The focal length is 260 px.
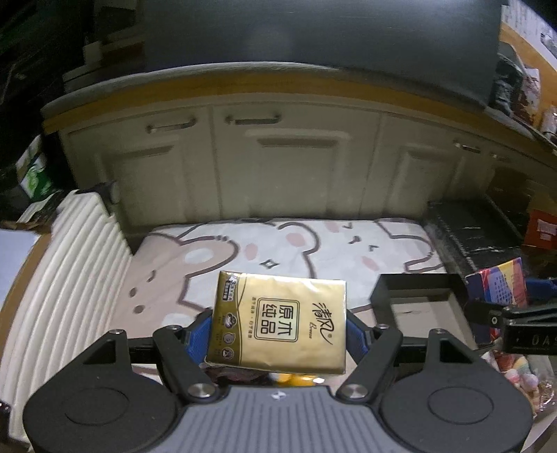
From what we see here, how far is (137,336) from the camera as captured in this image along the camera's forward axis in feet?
1.313

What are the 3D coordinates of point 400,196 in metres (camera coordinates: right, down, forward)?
(0.324, -0.150, 0.617)

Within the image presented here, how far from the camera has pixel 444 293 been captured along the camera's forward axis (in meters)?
0.468

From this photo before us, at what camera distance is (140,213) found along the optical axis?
58.9cm

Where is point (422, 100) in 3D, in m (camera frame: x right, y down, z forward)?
(0.296, -0.313, 0.403)

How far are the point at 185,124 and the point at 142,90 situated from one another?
11.6 cm

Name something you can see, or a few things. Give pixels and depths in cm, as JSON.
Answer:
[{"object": "gold tissue pack", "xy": [278, 322], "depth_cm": 12.9}, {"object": "open black box", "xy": [417, 307], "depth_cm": 45.4}, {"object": "card box", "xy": [497, 289], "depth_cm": 15.4}, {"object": "bear-print mat", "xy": [285, 244], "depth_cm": 57.2}, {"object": "white ribbed suitcase", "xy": [62, 289], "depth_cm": 29.4}]

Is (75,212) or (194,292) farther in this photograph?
(194,292)

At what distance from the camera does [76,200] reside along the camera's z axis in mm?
374

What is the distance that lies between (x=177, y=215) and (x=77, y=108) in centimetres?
36.7

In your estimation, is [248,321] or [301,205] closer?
[248,321]

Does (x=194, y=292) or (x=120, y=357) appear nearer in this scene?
(x=120, y=357)

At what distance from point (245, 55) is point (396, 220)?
0.543m

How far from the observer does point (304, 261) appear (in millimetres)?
537

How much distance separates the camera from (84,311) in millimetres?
349

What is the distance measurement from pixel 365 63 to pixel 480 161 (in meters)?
0.458

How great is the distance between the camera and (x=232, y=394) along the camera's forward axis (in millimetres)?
59

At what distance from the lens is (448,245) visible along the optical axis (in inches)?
20.80
